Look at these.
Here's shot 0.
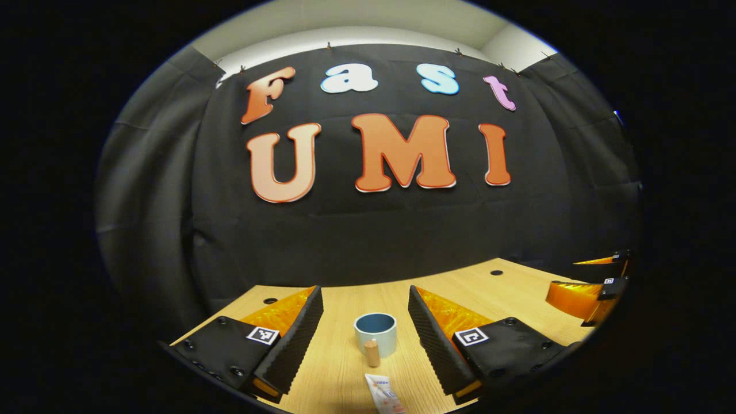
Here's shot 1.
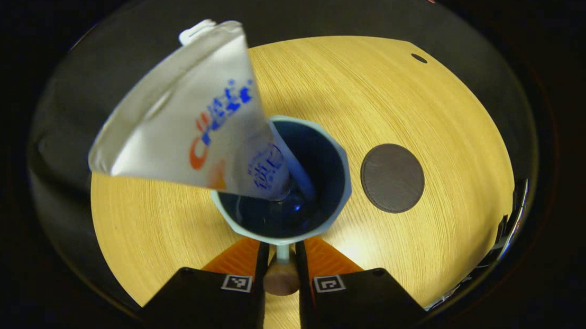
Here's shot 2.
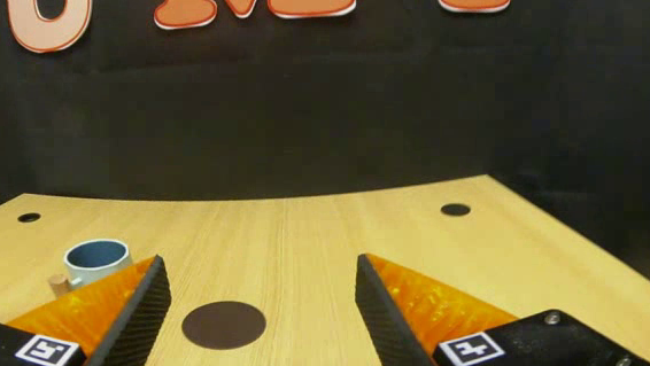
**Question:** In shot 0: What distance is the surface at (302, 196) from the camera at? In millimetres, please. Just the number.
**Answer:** 632

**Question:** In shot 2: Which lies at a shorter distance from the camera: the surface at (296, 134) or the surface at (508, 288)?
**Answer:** surface at (508, 288)

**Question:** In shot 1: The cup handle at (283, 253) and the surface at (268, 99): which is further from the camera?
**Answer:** surface at (268, 99)

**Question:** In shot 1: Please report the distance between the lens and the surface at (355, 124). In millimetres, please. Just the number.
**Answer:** 255

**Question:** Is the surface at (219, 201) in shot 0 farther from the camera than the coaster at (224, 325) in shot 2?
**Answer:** Yes.

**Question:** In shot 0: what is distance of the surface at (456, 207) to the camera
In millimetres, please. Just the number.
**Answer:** 688

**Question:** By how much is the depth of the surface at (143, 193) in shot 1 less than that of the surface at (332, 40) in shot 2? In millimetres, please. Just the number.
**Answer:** 310

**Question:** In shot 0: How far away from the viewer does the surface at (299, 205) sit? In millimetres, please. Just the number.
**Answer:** 640

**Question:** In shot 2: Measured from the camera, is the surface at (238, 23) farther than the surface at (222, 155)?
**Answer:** No.

